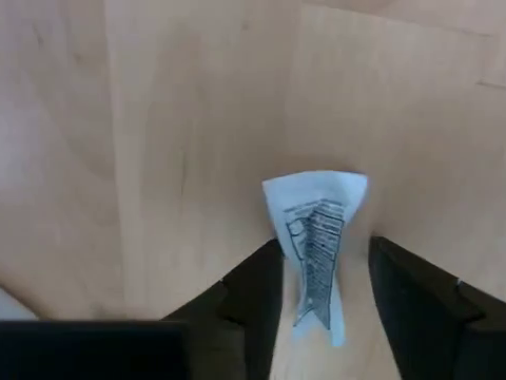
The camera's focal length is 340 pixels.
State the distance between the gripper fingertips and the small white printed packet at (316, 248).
7 mm
